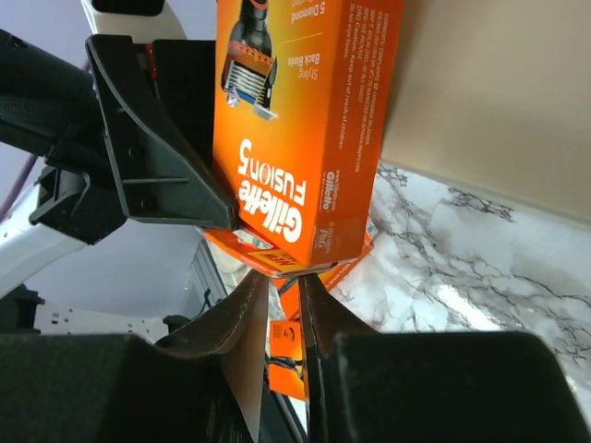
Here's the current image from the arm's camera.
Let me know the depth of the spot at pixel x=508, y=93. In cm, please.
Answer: 9
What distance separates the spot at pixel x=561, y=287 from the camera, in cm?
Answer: 27
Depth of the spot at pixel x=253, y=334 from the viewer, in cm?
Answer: 9
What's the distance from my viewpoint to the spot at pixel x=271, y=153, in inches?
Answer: 6
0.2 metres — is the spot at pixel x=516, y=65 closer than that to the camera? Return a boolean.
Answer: true
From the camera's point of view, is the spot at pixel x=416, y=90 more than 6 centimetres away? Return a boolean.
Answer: true
